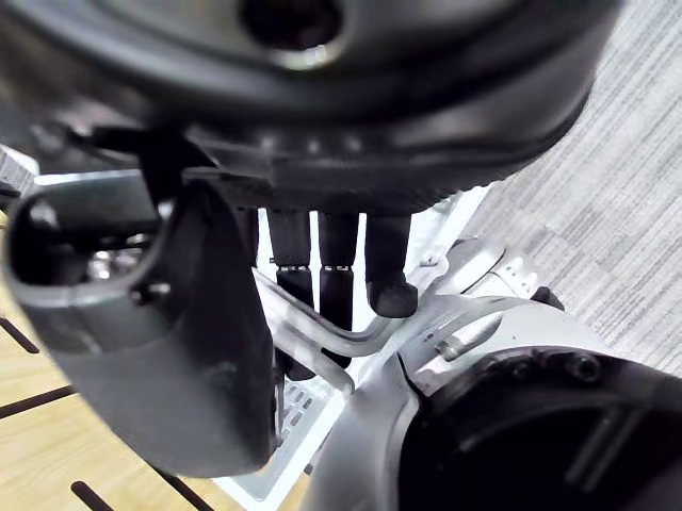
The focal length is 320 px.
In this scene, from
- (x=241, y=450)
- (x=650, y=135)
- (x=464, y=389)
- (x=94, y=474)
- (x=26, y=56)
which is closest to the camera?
(x=26, y=56)

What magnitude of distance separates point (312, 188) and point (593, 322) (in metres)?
0.664

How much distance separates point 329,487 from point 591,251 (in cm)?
62.1

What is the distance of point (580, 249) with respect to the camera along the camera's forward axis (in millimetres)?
550

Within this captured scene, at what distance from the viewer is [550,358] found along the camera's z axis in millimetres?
103

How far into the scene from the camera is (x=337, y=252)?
11.9cm

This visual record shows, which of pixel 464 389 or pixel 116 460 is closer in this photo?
pixel 464 389

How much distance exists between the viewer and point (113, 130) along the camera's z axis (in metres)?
0.046

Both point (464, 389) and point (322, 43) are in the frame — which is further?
point (464, 389)

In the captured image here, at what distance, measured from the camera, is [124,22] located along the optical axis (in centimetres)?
3.7

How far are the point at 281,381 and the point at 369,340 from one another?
0.107 ft

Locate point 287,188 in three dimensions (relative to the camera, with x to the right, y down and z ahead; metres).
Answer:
(-0.012, -0.014, 0.065)

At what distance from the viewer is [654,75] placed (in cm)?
50.5

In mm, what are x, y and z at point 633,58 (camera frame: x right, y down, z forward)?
(464, -327, 510)

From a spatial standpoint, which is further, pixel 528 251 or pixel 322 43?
pixel 528 251

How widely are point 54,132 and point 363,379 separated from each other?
0.125m

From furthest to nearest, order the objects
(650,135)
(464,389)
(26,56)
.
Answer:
(650,135), (464,389), (26,56)

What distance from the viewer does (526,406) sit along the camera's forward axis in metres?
0.092

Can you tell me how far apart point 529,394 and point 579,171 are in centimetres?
58.9

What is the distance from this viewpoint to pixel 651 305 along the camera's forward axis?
533mm

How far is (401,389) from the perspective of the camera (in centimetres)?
11.3

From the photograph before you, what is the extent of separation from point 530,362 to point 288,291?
8.5 cm

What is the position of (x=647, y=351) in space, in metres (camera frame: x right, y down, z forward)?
(0.510, 0.157, 0.541)
